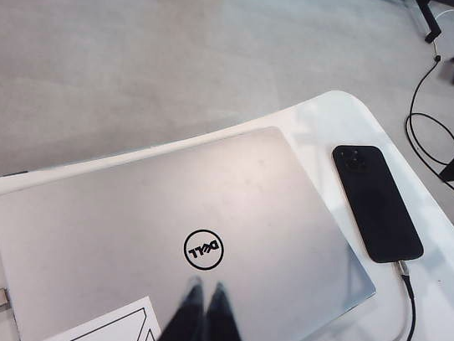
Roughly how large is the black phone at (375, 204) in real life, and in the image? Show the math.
Real size ≈ 16.2 cm
Edges: (351, 146), (399, 260)
Size in the image = sqrt((399 - 351)^2 + (260 - 146)^2) = 124 px
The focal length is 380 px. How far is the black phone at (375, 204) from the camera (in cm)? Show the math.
Depth = focal length * real size / size in the image = 380 * 16.2 / 124 = 49.6 cm
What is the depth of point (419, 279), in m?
0.47
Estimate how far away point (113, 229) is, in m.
0.36
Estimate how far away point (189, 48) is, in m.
1.56
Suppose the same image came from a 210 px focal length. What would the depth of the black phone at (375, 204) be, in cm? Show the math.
Depth = focal length * real size / size in the image = 210 * 16.2 / 124 = 27.4 cm
